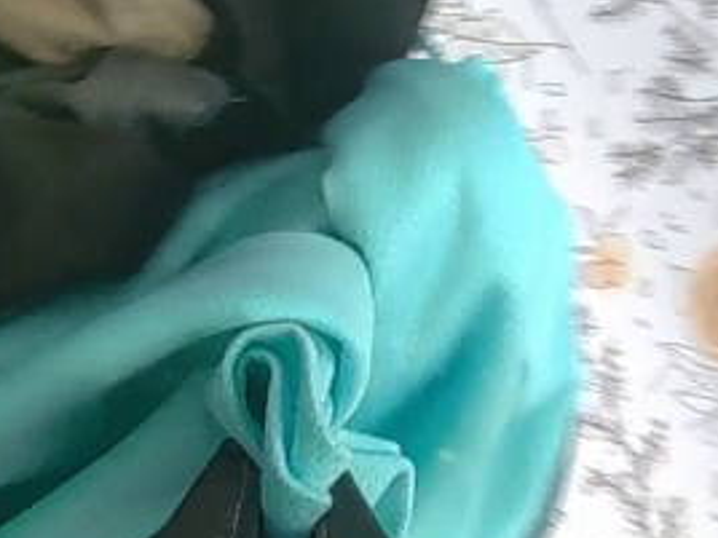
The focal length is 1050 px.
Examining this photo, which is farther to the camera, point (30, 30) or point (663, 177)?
point (663, 177)

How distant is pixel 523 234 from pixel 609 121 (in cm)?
15.7

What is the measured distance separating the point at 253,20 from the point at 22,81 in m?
0.04

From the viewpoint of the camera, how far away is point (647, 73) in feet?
1.09

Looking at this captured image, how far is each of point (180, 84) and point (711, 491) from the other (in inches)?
9.64

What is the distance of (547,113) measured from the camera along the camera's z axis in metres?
0.32

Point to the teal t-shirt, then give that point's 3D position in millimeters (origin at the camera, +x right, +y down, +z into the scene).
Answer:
(446, 287), at (13, 3, 166)

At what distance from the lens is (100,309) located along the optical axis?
0.15 meters

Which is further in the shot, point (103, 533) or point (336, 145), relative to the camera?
point (336, 145)

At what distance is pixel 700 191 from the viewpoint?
1.112ft

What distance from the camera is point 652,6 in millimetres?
331

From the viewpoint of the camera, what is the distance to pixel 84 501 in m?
0.13

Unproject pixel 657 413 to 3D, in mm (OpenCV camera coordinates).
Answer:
(94, 46, 337)

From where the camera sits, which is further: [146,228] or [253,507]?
[146,228]

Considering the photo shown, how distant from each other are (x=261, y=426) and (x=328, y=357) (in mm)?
15

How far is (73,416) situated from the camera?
0.449 feet

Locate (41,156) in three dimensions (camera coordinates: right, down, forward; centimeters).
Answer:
(-4.4, -1.6, 14.5)

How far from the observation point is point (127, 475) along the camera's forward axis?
0.13m
